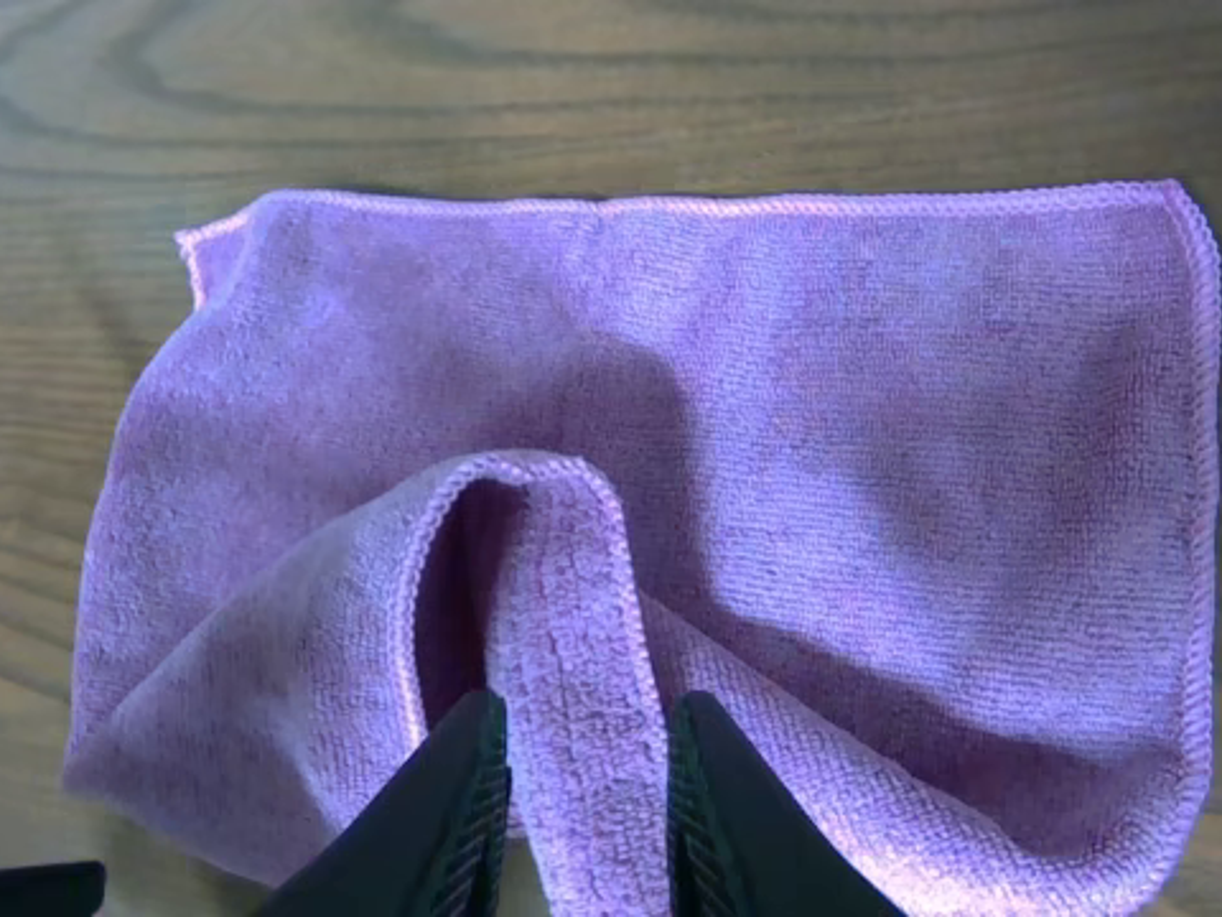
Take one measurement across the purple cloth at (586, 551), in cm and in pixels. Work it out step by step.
Real size ≈ 27.9 cm
Edges: (89, 554), (1214, 548)
Size in the image = √((1214 − 89)² + (554 − 548)²) = 1125 px
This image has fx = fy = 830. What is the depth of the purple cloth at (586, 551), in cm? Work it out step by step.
Depth = focal length × real size / size in the image = 830 × 27.9 / 1125 = 20.6 cm
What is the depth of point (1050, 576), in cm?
17.1
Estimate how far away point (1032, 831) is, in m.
0.157
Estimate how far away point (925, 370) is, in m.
0.189
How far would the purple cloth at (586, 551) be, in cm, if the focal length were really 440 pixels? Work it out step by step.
Depth = focal length × real size / size in the image = 440 × 27.9 / 1125 = 10.9 cm
